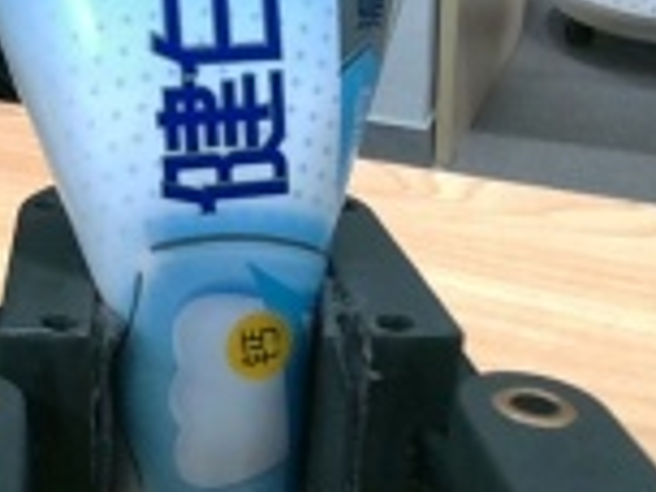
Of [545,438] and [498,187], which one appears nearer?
[545,438]

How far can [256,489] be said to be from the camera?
8.8 centimetres

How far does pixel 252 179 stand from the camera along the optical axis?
8.1cm

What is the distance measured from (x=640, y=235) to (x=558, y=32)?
1791 millimetres

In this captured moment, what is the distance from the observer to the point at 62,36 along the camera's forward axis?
2.95 inches

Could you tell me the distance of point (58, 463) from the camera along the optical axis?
0.076m

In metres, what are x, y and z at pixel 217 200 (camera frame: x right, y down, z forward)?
(-0.009, -0.004, 0.080)

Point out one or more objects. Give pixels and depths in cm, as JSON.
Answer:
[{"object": "tube", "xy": [209, 45], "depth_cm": 7.7}]

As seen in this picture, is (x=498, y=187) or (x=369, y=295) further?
(x=498, y=187)

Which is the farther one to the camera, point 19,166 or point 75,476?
point 19,166

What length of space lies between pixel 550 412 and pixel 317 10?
0.037 meters

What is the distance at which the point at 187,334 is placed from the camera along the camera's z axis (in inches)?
3.23

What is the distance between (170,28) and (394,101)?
1.572 metres

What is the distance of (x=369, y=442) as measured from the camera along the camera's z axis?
7.9 centimetres

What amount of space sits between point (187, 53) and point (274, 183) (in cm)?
1.3

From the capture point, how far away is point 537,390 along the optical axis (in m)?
0.079

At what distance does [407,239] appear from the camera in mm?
375

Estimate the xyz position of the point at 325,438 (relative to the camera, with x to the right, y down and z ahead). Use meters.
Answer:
(-0.001, 0.017, 0.085)
